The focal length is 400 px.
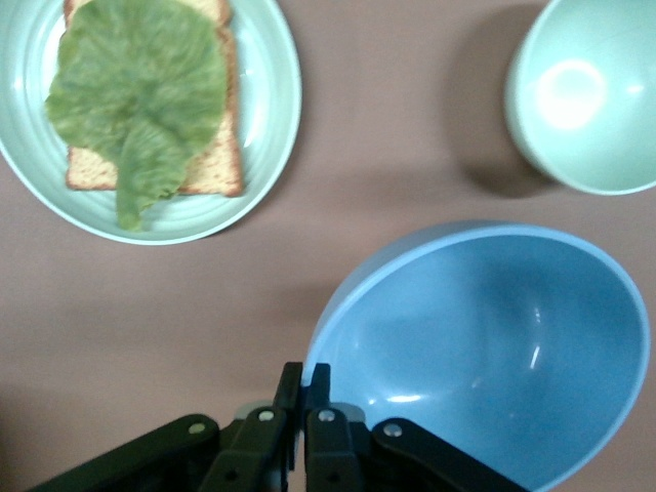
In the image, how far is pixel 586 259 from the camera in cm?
13.3

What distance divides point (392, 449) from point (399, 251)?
5.8cm

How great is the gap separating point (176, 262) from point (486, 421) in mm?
234

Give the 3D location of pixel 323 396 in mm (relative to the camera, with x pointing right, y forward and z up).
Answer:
(-3, 134, -49)

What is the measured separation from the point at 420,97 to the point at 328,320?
0.218m

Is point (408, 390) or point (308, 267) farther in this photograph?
point (308, 267)

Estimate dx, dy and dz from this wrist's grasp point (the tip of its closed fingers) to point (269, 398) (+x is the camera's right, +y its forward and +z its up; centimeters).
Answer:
(-4.1, 16.3, -6.0)

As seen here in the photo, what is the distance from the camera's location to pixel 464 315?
188 mm

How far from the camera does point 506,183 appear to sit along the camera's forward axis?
0.302 metres

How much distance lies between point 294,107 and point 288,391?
0.186m

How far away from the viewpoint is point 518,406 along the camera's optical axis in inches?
7.22

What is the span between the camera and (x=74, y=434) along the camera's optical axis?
325 millimetres

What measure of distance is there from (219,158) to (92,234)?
0.119 metres

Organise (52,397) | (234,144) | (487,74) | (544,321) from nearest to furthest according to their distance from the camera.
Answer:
(544,321), (234,144), (487,74), (52,397)

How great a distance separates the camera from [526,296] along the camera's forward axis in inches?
6.96

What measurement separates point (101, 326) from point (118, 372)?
40mm

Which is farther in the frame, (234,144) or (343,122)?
(343,122)

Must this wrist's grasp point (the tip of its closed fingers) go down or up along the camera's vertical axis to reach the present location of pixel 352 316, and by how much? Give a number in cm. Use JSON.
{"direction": "up", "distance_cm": 3.2}

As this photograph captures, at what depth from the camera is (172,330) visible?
1.023 feet

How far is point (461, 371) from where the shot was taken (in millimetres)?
195

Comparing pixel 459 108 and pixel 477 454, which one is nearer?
pixel 477 454

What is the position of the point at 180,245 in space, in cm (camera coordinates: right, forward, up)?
(-11.3, 29.9, 0.4)

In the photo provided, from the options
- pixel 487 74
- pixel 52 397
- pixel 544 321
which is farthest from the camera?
pixel 52 397

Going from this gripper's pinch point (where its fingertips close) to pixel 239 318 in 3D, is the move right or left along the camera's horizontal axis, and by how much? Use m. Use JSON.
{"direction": "left", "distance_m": 0.062}

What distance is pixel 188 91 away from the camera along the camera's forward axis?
0.246 meters

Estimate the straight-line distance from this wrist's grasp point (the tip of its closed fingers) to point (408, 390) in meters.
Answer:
0.058

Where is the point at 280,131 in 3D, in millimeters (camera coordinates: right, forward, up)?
(-35, 269, 81)
